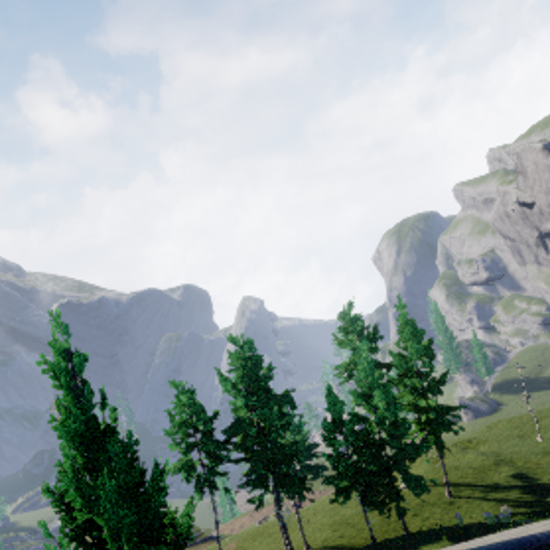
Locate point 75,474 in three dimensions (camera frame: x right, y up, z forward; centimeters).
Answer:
(-292, -286, 883)

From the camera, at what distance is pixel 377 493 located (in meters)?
35.6

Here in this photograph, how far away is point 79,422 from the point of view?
9006 millimetres

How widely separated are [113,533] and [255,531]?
42975mm

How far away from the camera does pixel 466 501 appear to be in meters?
43.8

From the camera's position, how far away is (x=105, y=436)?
9.36m

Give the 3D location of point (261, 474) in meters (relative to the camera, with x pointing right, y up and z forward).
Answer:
(-1.25, -11.73, 38.31)

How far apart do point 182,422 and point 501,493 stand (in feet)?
70.5

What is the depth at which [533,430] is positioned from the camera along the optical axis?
55764mm

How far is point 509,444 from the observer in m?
53.4

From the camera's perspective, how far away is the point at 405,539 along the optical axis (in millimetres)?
35414

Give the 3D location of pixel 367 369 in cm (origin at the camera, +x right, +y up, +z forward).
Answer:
(479, -530, 3751)

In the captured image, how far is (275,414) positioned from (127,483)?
2994cm

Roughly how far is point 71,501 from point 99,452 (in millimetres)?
1120

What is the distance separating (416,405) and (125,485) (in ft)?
122

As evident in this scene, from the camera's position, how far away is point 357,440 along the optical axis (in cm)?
3626

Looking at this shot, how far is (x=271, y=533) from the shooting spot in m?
47.1
